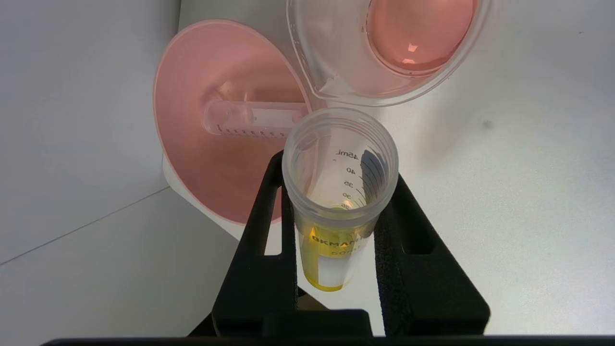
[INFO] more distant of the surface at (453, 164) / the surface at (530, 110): the surface at (453, 164)
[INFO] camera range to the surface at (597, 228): 19.9 centimeters
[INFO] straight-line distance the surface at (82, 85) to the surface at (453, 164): 30.5 centimeters
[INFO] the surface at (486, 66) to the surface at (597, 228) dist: 12.7 centimeters
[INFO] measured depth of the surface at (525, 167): 20.7 centimeters
